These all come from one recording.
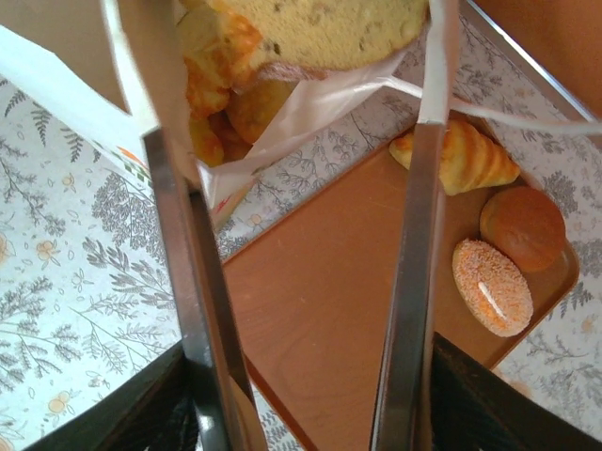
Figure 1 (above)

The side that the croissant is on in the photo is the right.
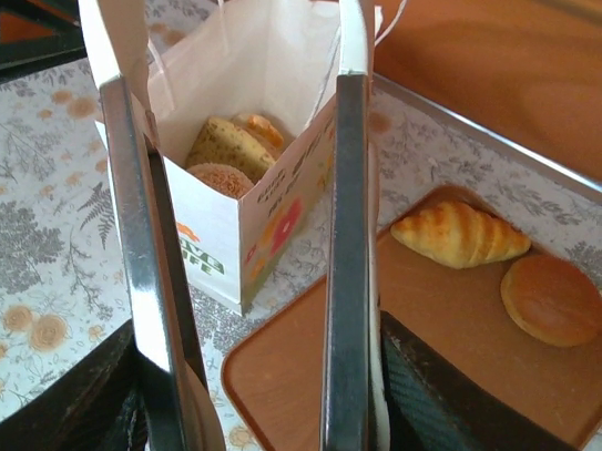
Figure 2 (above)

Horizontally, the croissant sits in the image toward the right.
